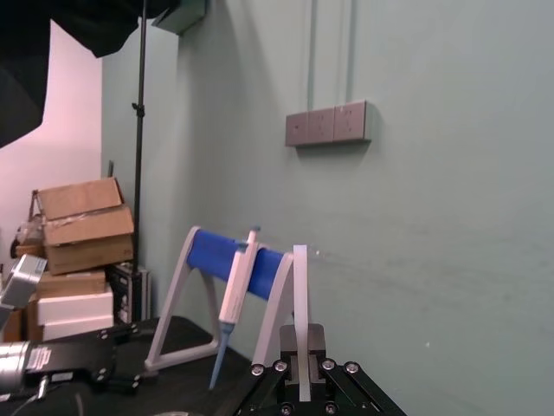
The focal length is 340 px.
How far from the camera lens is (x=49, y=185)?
2.23 meters

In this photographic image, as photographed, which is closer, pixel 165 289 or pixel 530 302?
pixel 530 302

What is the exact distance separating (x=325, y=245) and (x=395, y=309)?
0.773ft

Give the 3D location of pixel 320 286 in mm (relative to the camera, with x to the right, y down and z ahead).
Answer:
(107, 194, 910)

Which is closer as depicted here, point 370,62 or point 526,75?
point 526,75

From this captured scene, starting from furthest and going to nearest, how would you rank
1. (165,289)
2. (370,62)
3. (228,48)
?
(165,289), (228,48), (370,62)

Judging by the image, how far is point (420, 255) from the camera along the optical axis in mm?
710

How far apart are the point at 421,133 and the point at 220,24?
0.92 meters

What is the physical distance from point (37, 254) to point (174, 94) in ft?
4.03

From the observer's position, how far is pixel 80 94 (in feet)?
7.43

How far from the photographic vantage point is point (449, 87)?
2.171ft

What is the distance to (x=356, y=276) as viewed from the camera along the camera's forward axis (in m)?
0.82

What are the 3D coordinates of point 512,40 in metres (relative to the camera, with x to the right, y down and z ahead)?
(0.402, -0.301, 0.587)

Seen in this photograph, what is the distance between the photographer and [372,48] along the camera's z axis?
78.6 cm

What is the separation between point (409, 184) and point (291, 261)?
39.3cm

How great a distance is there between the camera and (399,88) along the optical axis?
2.424ft

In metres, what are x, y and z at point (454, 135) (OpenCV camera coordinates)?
(0.337, -0.151, 0.657)

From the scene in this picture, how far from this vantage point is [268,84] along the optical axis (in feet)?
3.45

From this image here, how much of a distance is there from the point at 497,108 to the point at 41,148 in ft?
8.17

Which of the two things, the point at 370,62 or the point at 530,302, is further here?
the point at 370,62

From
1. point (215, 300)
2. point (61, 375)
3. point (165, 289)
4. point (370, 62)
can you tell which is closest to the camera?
point (61, 375)

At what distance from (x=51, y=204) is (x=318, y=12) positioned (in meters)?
1.48

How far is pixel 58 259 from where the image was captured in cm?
165.5
